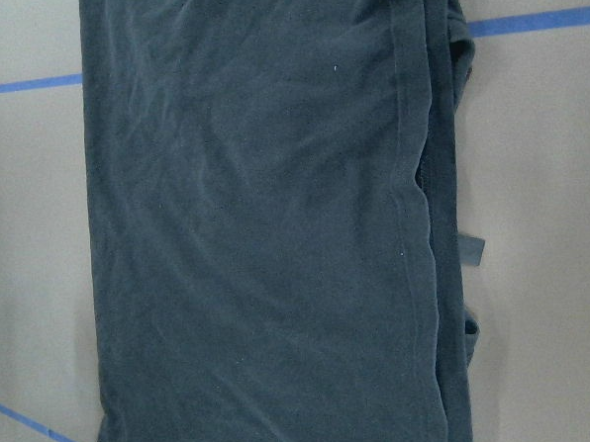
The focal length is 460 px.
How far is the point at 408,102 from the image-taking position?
29.5 cm

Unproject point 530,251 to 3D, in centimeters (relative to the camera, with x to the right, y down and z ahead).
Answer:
(14.1, 1.8, 27.2)

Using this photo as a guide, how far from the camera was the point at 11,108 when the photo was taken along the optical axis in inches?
20.82

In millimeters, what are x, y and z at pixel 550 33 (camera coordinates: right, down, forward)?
(148, -109, 260)

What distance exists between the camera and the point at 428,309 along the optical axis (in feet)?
0.935

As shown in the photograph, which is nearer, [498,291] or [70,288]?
[498,291]

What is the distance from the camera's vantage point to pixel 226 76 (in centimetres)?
36.5

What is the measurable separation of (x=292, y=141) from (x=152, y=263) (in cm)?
18.1

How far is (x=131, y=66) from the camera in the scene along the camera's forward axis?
422 millimetres

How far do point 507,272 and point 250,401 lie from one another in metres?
0.218

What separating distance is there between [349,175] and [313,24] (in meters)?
0.113

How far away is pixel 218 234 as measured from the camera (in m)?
0.381

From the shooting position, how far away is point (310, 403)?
338 mm

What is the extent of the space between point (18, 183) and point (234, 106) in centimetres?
32.3

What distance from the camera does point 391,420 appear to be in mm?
306

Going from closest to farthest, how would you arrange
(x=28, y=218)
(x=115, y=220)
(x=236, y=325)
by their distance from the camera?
(x=236, y=325), (x=115, y=220), (x=28, y=218)

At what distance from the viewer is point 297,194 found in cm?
34.0

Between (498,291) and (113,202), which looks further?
(113,202)

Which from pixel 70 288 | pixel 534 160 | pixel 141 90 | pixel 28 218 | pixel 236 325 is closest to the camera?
pixel 534 160

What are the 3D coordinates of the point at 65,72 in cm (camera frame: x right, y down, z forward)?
(-23.7, -15.4, 47.5)

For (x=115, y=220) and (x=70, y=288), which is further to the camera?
(x=70, y=288)

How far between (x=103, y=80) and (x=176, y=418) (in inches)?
12.73

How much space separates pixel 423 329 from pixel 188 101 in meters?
0.260
